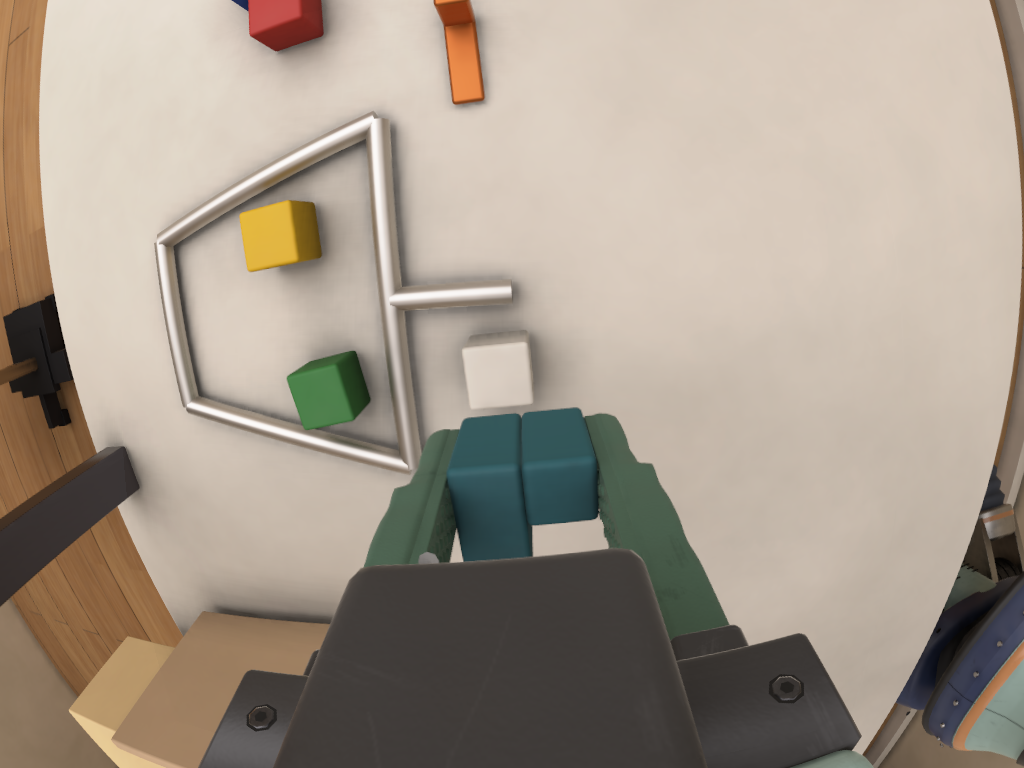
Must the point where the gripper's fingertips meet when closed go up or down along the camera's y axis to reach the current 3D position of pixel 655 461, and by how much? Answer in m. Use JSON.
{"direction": "down", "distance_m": 0.023}

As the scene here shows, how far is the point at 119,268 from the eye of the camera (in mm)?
243

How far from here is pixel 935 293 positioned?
0.23 m

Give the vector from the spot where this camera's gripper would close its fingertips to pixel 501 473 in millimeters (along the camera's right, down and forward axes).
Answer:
(-7, 3, -40)

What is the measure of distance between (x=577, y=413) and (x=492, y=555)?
0.05 meters

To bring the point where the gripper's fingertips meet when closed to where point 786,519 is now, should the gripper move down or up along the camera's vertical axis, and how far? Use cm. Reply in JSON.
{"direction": "down", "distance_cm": 6.6}

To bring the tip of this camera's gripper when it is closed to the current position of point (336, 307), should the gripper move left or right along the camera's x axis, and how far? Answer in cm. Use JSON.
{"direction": "left", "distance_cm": 9.6}

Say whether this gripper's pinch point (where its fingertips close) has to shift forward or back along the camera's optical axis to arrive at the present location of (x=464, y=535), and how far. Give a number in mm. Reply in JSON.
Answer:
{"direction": "back", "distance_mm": 33}

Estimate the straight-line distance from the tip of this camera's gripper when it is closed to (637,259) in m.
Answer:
0.12

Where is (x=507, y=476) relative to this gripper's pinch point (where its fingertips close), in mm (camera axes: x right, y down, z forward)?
(-5, 4, -39)

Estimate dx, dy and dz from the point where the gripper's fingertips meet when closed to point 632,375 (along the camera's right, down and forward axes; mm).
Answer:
(58, -25, 85)

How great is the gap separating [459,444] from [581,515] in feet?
0.13

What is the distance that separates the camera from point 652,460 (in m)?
0.27

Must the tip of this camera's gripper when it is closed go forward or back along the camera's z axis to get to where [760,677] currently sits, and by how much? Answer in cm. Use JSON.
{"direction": "back", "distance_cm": 11.8}

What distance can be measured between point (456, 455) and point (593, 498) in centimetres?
3.9

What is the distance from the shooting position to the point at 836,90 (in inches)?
7.82

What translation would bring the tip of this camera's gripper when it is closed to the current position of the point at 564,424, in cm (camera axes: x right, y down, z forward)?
(1.2, -0.8, -1.8)

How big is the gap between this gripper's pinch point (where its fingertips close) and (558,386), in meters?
0.09

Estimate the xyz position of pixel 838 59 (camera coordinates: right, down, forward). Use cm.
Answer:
(18.1, -18.0, 19.2)

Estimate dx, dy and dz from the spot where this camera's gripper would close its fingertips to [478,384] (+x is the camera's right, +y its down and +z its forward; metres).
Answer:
(-0.019, -0.020, 0.058)
